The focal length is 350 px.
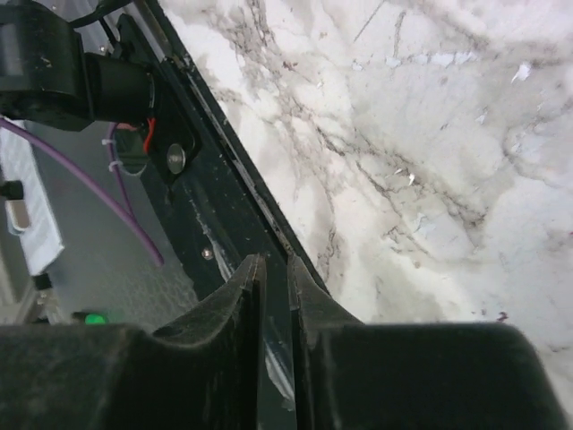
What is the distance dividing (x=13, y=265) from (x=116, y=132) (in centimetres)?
57.5

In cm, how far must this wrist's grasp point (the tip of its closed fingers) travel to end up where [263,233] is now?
15.2

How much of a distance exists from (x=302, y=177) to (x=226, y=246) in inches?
4.22

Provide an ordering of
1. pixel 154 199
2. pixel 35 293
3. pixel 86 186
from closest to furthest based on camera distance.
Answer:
pixel 154 199 → pixel 86 186 → pixel 35 293

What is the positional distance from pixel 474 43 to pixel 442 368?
20.9 cm

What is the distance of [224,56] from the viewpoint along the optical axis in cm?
30.8

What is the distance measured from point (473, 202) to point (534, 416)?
18.9 centimetres

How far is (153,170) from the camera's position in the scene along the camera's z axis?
392 mm

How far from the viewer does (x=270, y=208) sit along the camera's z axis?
0.293 m

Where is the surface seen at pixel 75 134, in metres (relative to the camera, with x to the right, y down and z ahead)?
(-0.311, -0.120, 0.505)

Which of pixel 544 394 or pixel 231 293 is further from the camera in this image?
pixel 231 293

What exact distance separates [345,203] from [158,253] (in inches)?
9.73

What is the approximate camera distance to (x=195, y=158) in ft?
1.130

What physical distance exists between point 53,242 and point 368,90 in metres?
0.616

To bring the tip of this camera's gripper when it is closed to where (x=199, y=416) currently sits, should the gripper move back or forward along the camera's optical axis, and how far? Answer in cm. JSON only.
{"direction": "back", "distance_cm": 9.0}

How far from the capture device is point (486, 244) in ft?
0.637

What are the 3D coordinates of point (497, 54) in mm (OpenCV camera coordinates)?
(109, -86, 182)

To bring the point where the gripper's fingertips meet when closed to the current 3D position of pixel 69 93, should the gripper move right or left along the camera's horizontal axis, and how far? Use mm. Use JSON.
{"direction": "left", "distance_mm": 173}

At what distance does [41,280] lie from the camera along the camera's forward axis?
2.089ft

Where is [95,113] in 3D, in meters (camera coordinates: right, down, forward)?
(-0.179, -0.096, 0.321)

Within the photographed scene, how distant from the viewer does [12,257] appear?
0.778 meters

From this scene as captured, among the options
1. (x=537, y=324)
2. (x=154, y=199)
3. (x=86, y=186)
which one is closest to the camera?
(x=537, y=324)

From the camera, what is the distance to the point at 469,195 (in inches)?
7.76

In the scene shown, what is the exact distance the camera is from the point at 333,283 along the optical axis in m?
0.260

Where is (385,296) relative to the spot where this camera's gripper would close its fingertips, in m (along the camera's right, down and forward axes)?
(0.070, 0.033, 0.086)

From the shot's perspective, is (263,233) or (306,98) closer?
(306,98)
